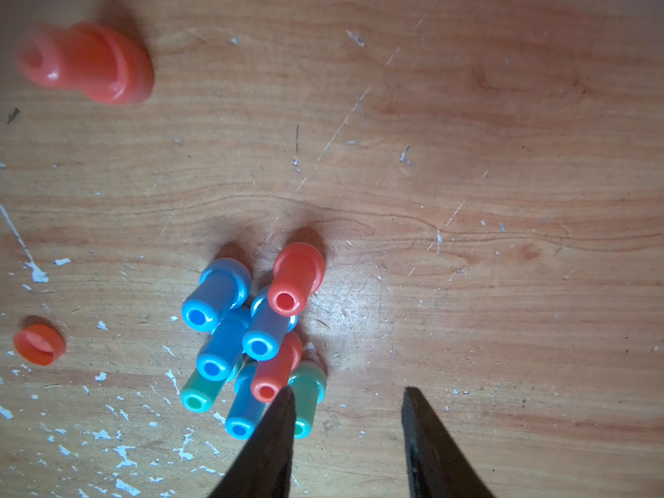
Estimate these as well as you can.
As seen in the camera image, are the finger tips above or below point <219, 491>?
above
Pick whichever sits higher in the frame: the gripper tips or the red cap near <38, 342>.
the red cap near <38, 342>
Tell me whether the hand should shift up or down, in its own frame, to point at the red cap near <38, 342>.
down
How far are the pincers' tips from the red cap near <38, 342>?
approximately 22.0 centimeters
